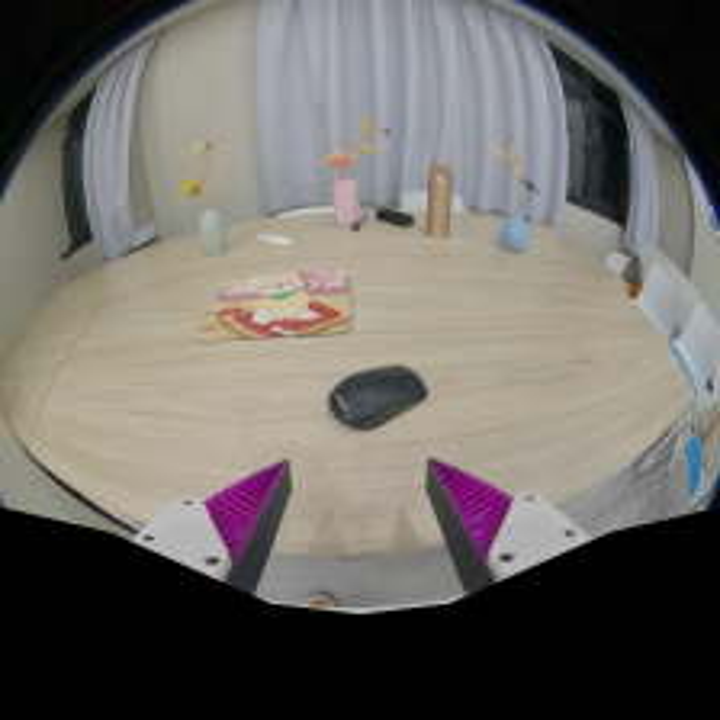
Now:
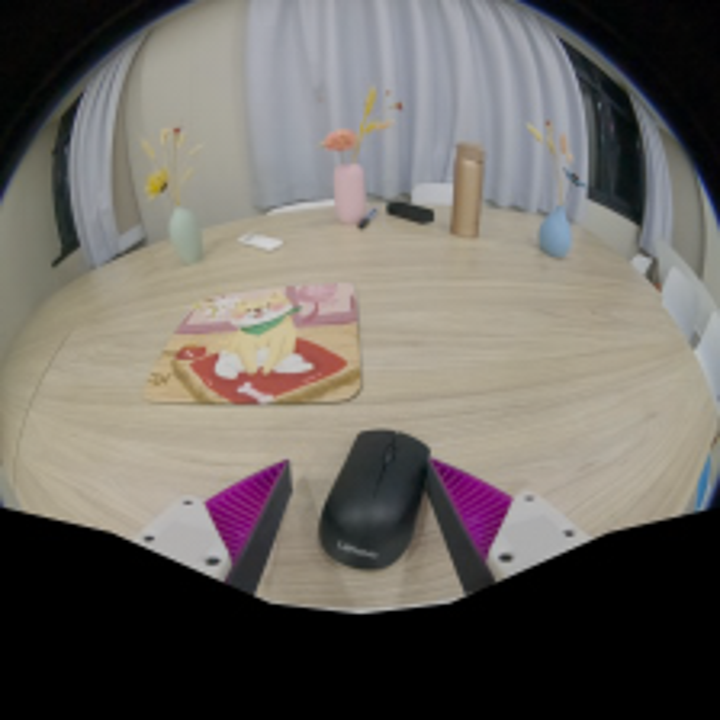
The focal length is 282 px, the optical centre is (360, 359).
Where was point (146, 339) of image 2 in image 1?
[188, 305]
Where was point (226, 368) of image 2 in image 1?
[260, 318]
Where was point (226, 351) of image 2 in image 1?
[259, 309]
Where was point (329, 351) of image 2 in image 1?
[331, 308]
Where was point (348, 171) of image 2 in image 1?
[345, 185]
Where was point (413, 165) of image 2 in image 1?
[401, 175]
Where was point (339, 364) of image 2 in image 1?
[337, 314]
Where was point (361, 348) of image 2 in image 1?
[353, 306]
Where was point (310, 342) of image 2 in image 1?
[318, 303]
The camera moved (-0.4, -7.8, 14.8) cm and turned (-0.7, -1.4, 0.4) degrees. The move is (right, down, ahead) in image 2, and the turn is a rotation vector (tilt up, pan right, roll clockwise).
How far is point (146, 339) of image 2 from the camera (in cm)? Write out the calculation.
In image 1: (188, 305)
Lens distortion: too large to triangulate
Depth ≈ 33.4 cm
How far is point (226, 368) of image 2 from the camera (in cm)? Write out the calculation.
In image 1: (260, 318)
Lens distortion: too large to triangulate
Depth ≈ 28.2 cm
